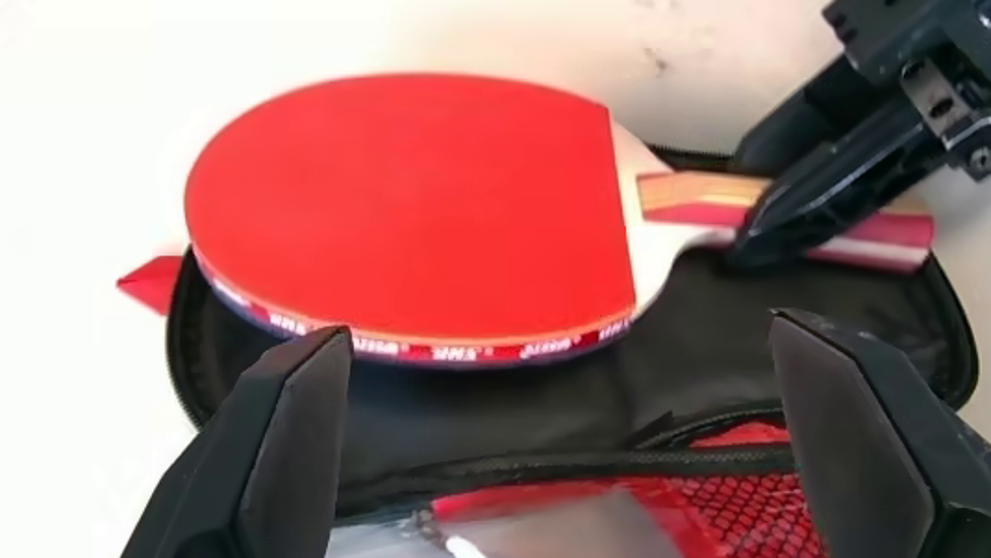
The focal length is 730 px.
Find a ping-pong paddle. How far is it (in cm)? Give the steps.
Location: (473, 221)
Opposite edges: (185, 196), (722, 244)
Apparent size = sqrt((722 - 185)^2 + (244 - 196)^2) = 539 px
Physical size: about 18.5 cm
Depth = focal length * physical size / apparent size = 730 * 18.5 / 539 = 25.1 cm
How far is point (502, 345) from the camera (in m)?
0.216
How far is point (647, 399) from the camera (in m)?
0.242
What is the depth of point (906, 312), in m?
0.259
